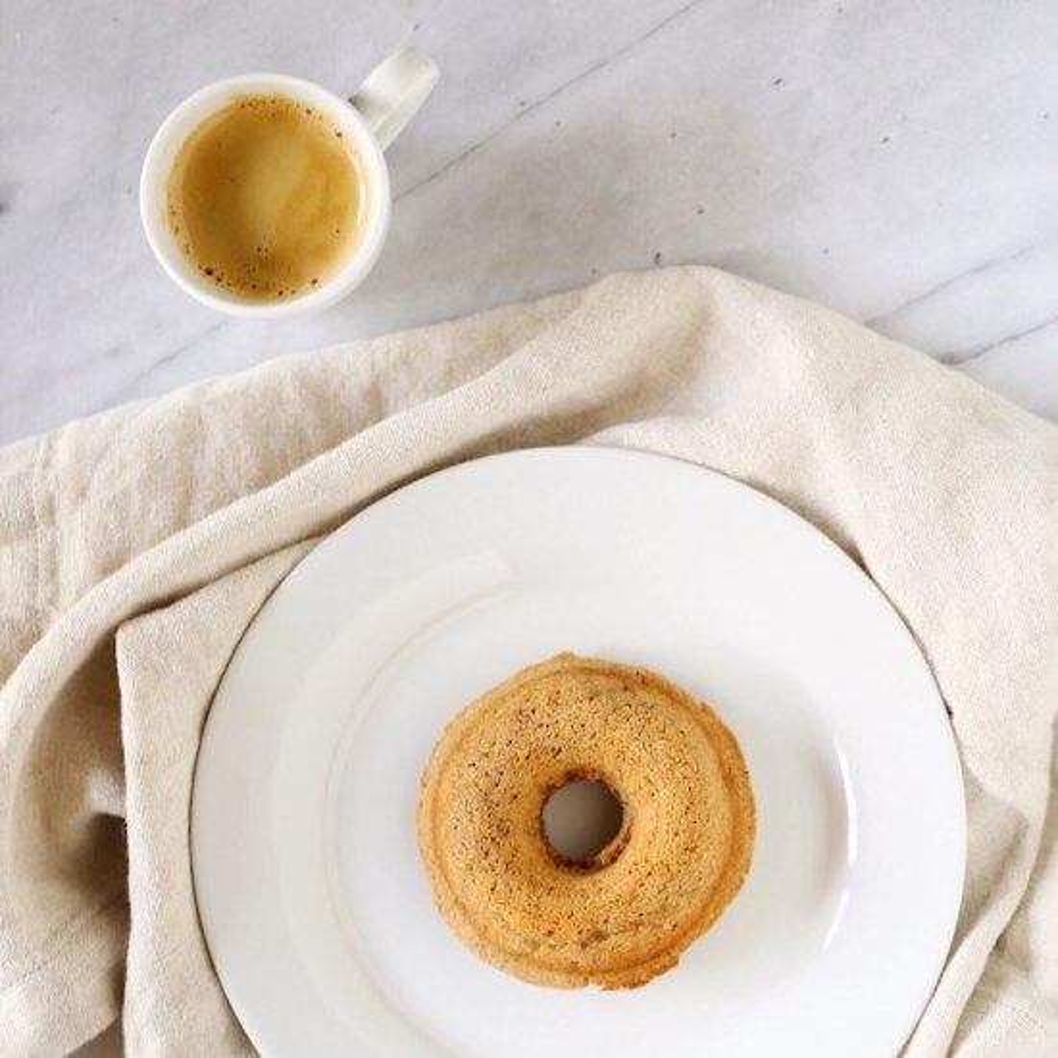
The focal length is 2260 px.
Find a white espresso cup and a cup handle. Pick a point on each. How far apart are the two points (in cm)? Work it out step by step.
White espresso cup: pixel (352, 122), depth ~ 56.9 cm
Cup handle: pixel (395, 93), depth ~ 56.6 cm
Offset across the image ~ 1.3 cm
Depth offset = 56.9 - 56.6 = 0.3 cm
Straight-line distance = sqrt(offset across the image**2 + depth offset**2) = sqrt(1.3**2 + 0.3**2) = 1.3 cm
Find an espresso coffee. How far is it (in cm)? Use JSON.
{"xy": [268, 199], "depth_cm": 58.7}
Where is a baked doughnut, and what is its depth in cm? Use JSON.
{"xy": [631, 870], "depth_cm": 57.0}
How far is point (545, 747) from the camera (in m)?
0.57
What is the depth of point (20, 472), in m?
0.59
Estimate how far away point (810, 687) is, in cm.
58.2
